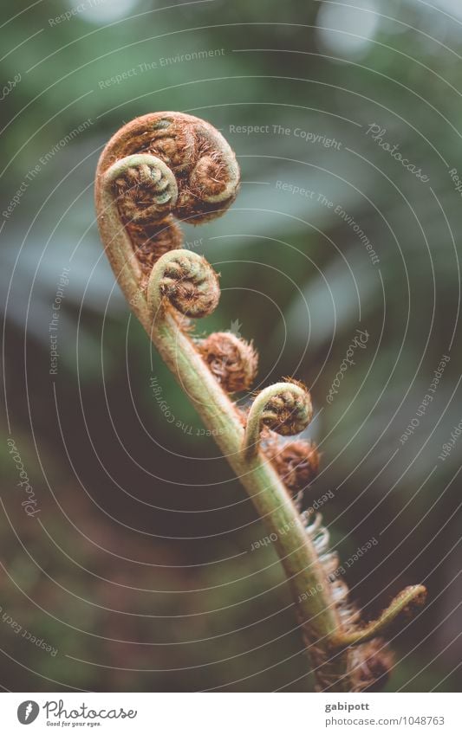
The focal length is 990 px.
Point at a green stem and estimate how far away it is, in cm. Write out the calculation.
Pixel: (231, 441)
Opposite edges: (100, 177), (348, 687)
Size in pixels = √((348 − 100)² + (687 − 177)²) = 567 px
True size ≈ 15.7 cm
Depth = focal length × true size / size in pixels = 990 × 15.7 / 567 = 27.4 cm
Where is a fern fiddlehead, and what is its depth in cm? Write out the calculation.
Pixel: (225, 364)
Opposite edges: (126, 125), (364, 688)
Size in pixels = √((364 − 126)² + (688 − 125)²) = 611 px
True size ≈ 17.1 cm
Depth = focal length × true size / size in pixels = 990 × 17.1 / 611 = 27.7 cm
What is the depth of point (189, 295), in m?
0.28
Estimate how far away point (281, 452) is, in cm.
28.7
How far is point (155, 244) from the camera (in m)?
0.28
